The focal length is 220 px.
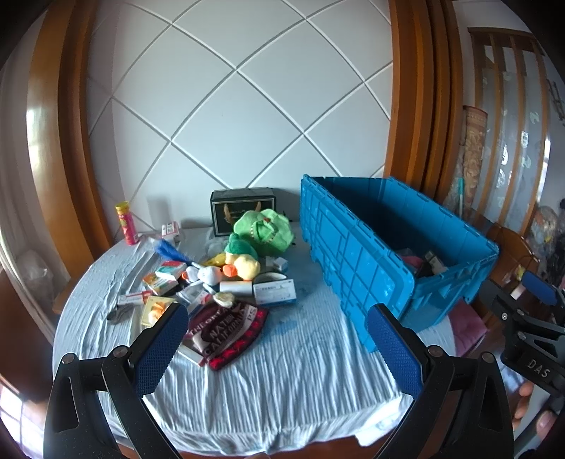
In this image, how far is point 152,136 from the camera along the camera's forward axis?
2.505 feet

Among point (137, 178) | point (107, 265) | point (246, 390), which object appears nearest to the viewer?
point (246, 390)

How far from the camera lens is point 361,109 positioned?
84.5 cm

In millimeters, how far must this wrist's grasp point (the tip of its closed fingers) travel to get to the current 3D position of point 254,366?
423

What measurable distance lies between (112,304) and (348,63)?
53.94 inches

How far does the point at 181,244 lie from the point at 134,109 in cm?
66.9

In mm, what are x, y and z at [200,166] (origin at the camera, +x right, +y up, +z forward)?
(-345, 333, 885)

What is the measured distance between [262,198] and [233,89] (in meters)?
0.49

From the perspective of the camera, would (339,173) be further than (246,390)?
Yes

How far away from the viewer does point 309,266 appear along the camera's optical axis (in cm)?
78.7

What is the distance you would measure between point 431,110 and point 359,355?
3.623 ft

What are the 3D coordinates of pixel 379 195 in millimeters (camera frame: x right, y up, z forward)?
(425, 191, 837)

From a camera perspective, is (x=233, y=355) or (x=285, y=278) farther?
(x=285, y=278)

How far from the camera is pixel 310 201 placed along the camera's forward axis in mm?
667

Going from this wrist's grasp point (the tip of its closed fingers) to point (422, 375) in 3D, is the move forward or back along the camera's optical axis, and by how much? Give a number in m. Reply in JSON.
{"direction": "back", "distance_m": 0.076}

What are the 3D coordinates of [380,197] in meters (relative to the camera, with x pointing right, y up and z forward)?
(0.431, 0.186, 0.839)

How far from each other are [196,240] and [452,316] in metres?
1.07

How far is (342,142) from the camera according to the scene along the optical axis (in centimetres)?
93.0

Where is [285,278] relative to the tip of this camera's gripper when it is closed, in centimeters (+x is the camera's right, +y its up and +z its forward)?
(2.3, -8.0, 53.9)

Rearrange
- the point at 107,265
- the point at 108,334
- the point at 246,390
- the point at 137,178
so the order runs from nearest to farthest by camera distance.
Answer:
the point at 246,390 < the point at 108,334 < the point at 107,265 < the point at 137,178

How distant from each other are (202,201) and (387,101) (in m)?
1.05

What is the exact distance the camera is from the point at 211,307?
0.57 meters

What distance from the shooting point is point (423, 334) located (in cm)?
50.3

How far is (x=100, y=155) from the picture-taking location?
73.1cm

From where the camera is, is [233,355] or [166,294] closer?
[233,355]

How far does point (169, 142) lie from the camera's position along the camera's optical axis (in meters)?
0.80

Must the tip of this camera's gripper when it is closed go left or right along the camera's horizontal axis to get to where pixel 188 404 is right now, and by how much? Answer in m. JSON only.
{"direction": "left", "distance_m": 0.199}
